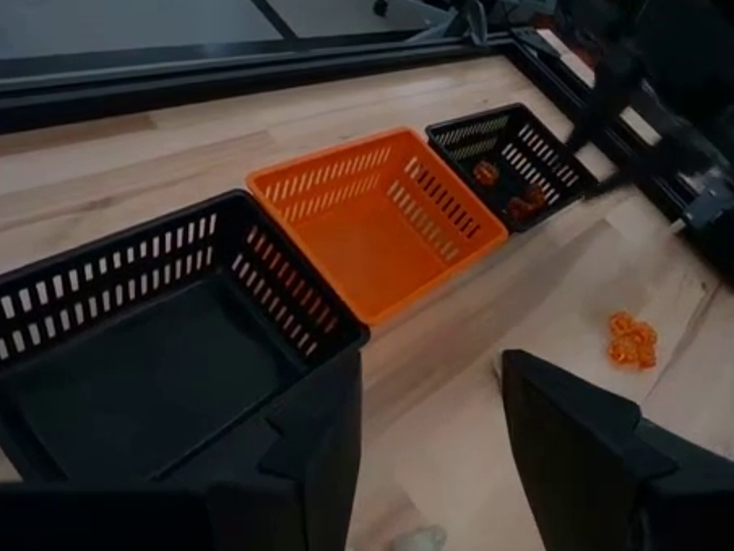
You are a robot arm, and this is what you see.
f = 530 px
The black basket at pixel <510, 160> lies at roughly 52.9 cm from the camera.
Checking point <648, 413> against point <133, 202>, the one with less depth is point <133, 202>.
The depth of point <429, 459> is 31.1 cm.
Of point <557, 420> and point <398, 457>, the more distant from the viewpoint is point <398, 457>.
